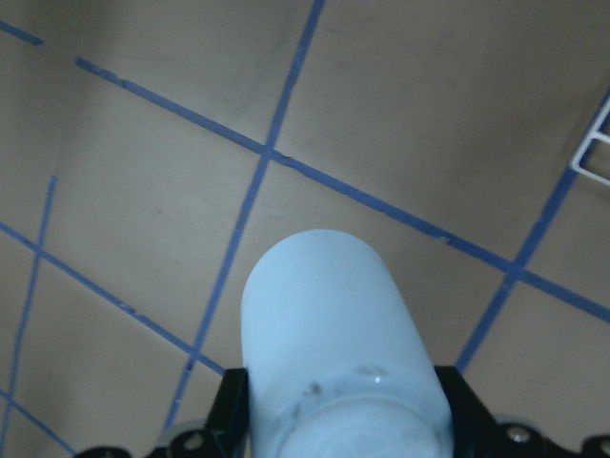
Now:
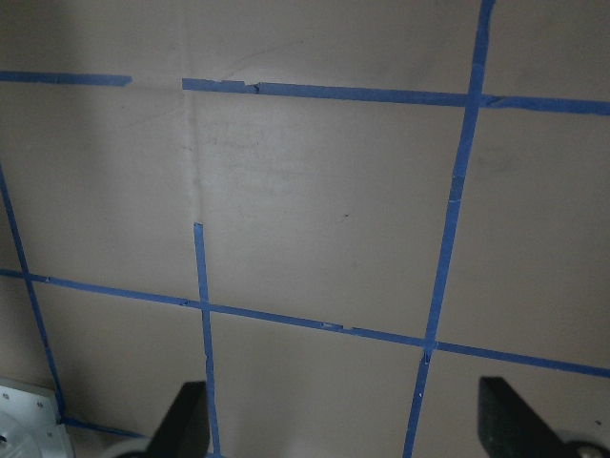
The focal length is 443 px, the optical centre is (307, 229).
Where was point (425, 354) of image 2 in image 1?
[189, 362]
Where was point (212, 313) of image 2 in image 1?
[42, 259]
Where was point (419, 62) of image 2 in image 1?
[238, 107]
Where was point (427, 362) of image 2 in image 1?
[189, 370]
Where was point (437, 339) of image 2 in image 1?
[201, 351]
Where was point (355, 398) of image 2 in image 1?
[128, 383]
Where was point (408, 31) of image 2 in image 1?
[235, 80]
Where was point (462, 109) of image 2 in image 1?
[259, 156]
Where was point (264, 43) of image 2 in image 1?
[138, 51]
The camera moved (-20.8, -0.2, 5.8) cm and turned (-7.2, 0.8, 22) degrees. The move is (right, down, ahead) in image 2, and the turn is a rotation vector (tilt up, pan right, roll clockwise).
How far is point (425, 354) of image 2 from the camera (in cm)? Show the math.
Same point in image 1: (189, 362)
Lens distortion: small
Corrected for the turn = (189, 362) rotated by (7.2, -0.8, -22) degrees = (233, 339)
Disparity in x = 233 - 425 = -192 px
Pixels from centre = 233 - 307 = -74 px
Depth = (focal length * move right - pixels from centre * move ahead) / disparity = (443 * (-20.8) - (-74) * 5.8) / (-192) = (-9214.4 - (-429.2)) / (-192) = -8785.2 / (-192) = 45.8 cm
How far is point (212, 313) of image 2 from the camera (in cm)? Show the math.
Same point in image 1: (42, 259)
Lens distortion: small
Corrected for the turn = (42, 259) rotated by (7.2, -0.8, -22) degrees = (58, 302)
Disparity in x = 58 - 212 = -154 px
Pixels from centre = 58 - 307 = -249 px
Depth = (focal length * move right - pixels from centre * move ahead) / disparity = (443 * (-20.8) - (-249) * 5.8) / (-154) = (-9214.4 - (-1444.2)) / (-154) = -7770.2 / (-154) = 50.5 cm
